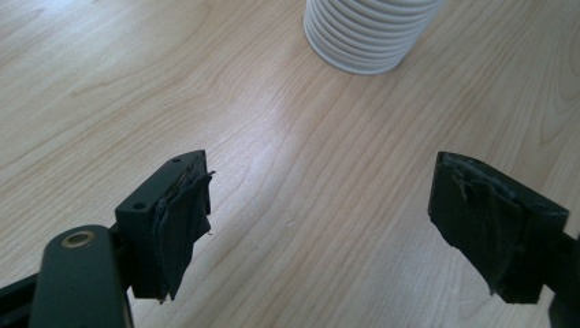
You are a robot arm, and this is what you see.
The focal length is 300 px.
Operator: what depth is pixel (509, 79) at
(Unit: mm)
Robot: 206 millimeters
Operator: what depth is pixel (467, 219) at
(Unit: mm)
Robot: 69 millimeters
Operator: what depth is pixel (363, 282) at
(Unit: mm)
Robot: 142 millimeters
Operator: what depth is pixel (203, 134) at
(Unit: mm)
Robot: 158 millimeters
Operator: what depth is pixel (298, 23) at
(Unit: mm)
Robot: 196 millimeters
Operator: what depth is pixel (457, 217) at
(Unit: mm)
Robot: 72 millimeters
